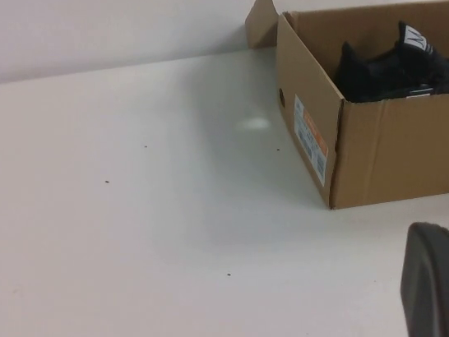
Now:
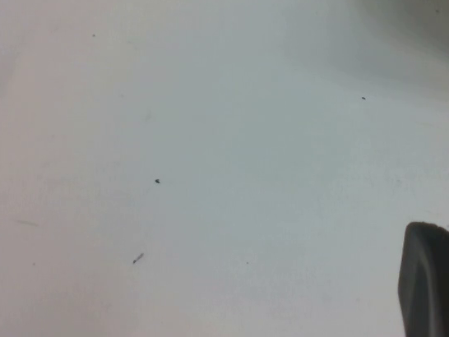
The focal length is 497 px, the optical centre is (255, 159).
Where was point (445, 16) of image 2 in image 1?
[285, 153]
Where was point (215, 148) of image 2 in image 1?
out of view
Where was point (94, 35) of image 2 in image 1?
out of view
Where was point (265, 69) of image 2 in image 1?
[141, 270]
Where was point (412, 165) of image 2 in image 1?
[277, 330]
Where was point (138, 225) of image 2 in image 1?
out of view
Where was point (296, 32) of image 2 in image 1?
[163, 217]
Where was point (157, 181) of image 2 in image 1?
out of view
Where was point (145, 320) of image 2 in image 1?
out of view
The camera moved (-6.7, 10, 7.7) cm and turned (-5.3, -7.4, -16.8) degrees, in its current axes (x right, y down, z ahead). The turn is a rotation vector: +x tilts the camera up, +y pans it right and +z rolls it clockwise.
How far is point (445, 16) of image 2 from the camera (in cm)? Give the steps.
In image 1: (285, 153)
Lens distortion: small
Without the rotation = (285, 153) rotated by (5.3, 7.4, 16.8) degrees = (357, 126)
Parallax in y = 126 − 16 = 110 px
Pixels from centre = 126 − 159 = -33 px
Depth = (focal length × move down − pixels from centre × move ahead) / parallax = (497 × 10 − (-33) × 7.7) / 110 = (4970 − (-254.1)) / 110 = 5224.1 / 110 = 47.5 cm
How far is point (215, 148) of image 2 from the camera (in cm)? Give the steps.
In image 1: out of view, so can't triangulate
Depth ≈ 30.6 cm
